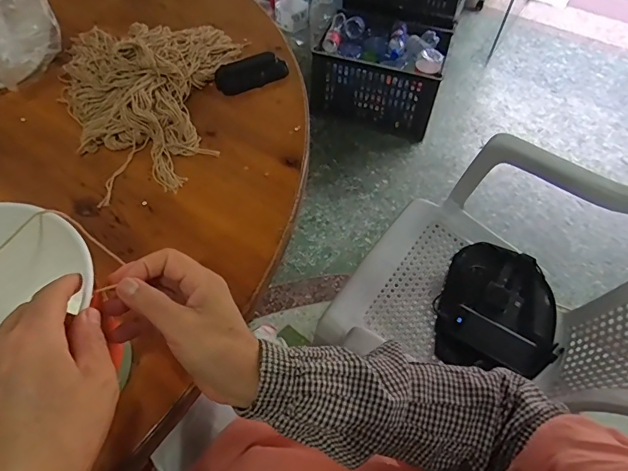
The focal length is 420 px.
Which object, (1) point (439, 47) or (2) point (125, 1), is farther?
(1) point (439, 47)

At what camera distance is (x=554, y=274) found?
52.73 inches

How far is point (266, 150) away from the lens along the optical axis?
54.1cm

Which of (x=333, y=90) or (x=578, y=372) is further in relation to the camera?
(x=333, y=90)

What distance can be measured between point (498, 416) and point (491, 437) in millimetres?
16

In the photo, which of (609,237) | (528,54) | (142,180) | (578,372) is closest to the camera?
(142,180)

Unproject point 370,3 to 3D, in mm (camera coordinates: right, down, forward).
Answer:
(224, -922, 1647)

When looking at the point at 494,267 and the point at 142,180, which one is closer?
the point at 142,180

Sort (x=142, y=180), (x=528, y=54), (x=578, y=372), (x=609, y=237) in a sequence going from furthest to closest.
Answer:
(x=528, y=54), (x=609, y=237), (x=578, y=372), (x=142, y=180)

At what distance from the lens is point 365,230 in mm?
1407

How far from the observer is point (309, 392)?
29.5 cm

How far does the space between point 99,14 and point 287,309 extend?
85.8cm

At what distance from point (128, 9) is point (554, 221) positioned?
1416mm

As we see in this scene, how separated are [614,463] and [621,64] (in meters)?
2.314

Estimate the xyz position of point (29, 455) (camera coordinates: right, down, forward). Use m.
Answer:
(-0.126, 0.097, 0.186)

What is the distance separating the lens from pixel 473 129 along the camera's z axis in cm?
171.9

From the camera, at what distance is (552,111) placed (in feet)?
5.803

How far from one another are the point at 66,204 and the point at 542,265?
1.380 metres

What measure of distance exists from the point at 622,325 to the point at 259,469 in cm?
60.0

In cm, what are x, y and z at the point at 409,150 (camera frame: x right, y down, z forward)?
(37.4, -33.4, 163.4)

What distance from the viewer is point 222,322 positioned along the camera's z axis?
289 millimetres

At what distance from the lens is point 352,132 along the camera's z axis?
1735 millimetres

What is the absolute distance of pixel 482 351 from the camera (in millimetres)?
769
